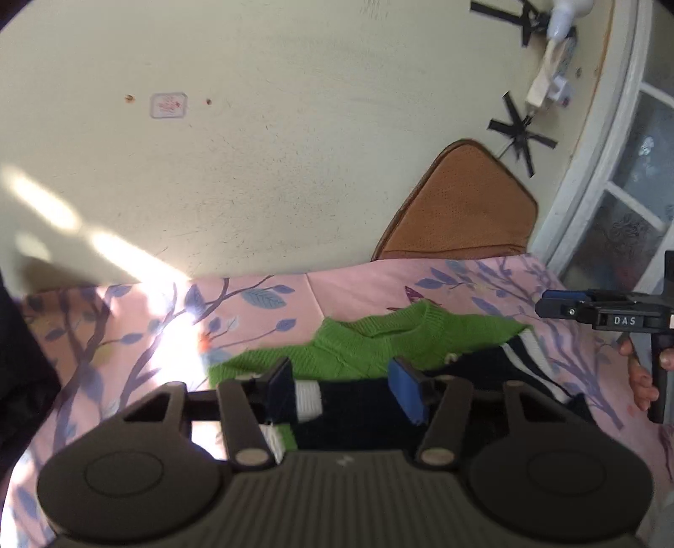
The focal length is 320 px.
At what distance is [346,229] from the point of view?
405mm

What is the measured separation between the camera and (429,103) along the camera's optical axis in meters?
0.323

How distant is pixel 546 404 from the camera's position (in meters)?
0.076

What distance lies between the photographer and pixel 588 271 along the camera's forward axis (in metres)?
0.586

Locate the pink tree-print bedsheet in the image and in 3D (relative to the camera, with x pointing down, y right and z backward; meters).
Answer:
(127, 337), at (0.049, -0.223, -0.263)

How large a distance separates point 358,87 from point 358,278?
0.237 m

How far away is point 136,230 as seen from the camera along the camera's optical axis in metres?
0.276

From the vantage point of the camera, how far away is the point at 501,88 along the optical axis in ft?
1.120

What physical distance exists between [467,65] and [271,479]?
1.446ft

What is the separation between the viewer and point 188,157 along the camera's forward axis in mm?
256

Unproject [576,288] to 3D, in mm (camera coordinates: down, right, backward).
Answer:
(-3, 574, -625)

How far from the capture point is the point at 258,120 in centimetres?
26.5

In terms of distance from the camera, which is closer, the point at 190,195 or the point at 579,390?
the point at 190,195

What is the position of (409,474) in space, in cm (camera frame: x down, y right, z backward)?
(3.6, 1.3, -5.3)

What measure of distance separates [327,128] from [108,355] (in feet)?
1.059

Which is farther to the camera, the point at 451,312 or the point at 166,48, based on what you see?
the point at 451,312

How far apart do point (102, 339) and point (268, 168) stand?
25.3 cm

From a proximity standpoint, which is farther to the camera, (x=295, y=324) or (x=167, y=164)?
(x=295, y=324)
